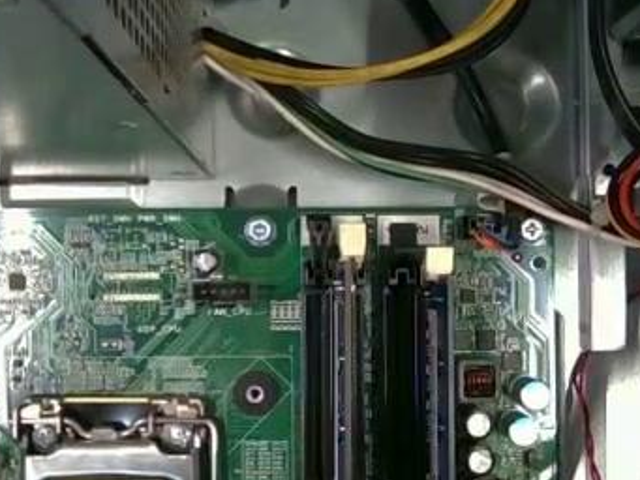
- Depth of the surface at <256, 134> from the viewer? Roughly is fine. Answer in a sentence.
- That's 211 mm.
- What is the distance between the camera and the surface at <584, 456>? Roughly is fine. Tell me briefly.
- Estimated at 208 mm.
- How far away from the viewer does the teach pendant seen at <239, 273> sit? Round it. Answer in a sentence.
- No teach pendant in view, so I can't say.
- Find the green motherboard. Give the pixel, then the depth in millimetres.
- <139, 312>, 198 mm
